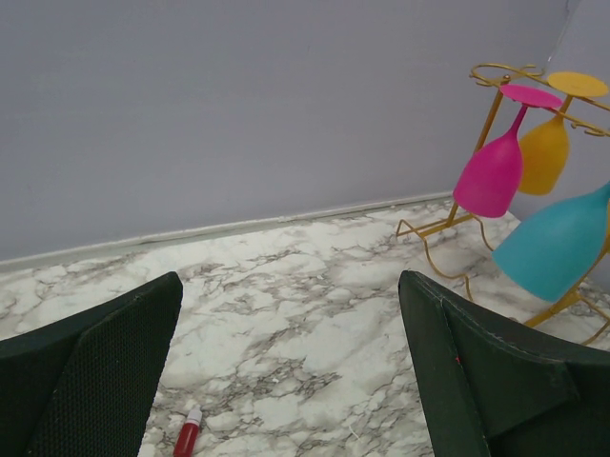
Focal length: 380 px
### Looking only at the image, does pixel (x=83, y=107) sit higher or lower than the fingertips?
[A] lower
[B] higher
B

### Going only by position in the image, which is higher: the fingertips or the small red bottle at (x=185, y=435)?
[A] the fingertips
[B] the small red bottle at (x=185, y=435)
A

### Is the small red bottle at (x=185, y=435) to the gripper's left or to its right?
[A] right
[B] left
B

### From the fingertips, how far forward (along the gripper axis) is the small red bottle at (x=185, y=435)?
13 millimetres

